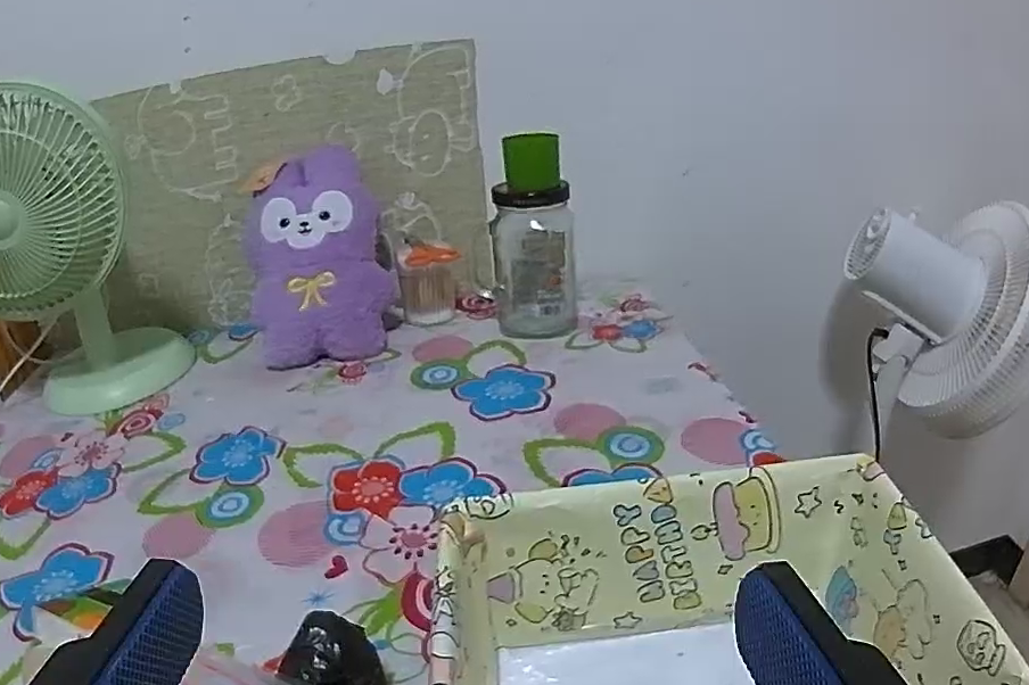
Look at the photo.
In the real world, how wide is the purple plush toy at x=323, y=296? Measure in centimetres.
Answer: 12.3 centimetres
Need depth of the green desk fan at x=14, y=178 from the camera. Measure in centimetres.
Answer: 47.0 centimetres
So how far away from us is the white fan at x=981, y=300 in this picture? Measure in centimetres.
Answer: 61.4 centimetres
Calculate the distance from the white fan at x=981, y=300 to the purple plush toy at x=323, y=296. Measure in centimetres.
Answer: 69.6 centimetres
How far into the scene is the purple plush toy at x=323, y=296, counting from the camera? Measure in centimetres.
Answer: 63.8 centimetres
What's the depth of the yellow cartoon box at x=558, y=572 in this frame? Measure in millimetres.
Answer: 295 millimetres
